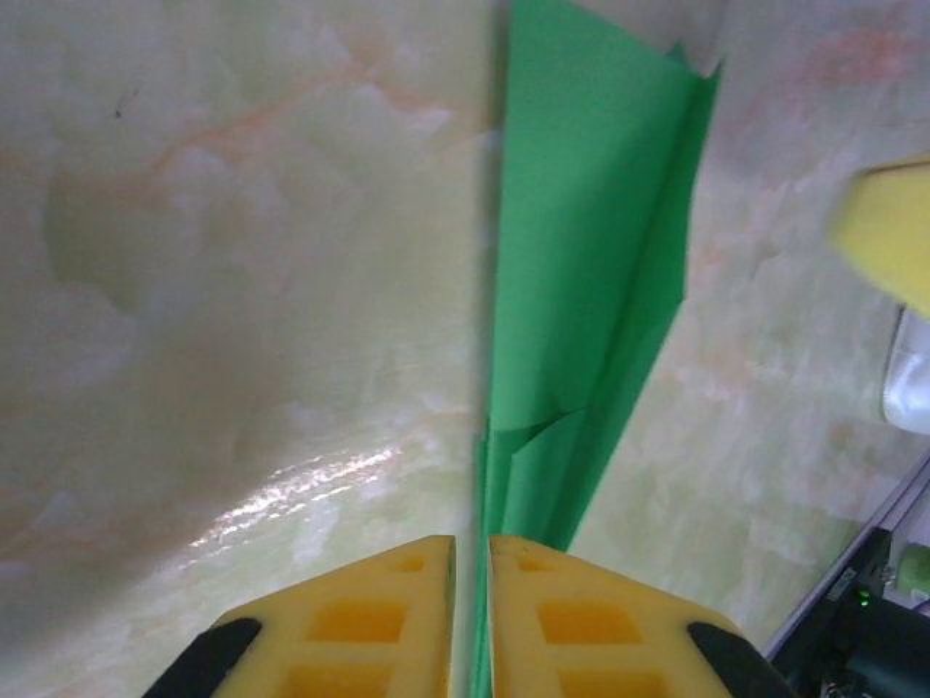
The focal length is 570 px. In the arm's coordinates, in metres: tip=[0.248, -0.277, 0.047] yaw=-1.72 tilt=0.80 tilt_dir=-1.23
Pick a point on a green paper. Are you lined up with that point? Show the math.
Green paper: pixel (608, 115)
Where the gripper would land if lowered straight down: (365, 470)
Offset right in the image ≈ 0.069 m
Offset up in the image ≈ 0.080 m
Image right, in the arm's axes = (cos(yaw), sin(yaw)) = (cos(-1.72), sin(-1.72)) = (-0.149, -0.989)
Image up, in the arm's axes = (-sin(yaw), cos(yaw)) = (0.989, -0.149)
Move = offset right × image right + offset up × image up = 0.069 × (-0.149, -0.989) + 0.080 × (0.989, -0.149) = (0.069, -0.080) m
Target = tip + move = (0.248, -0.277) + (0.069, -0.080) = (0.317, -0.357) m
Length of the move = √(0.069² + (-0.080)²) = 0.106 m
Lined up (within 0.02 m)? 0.106 ≥ 0.02, so no
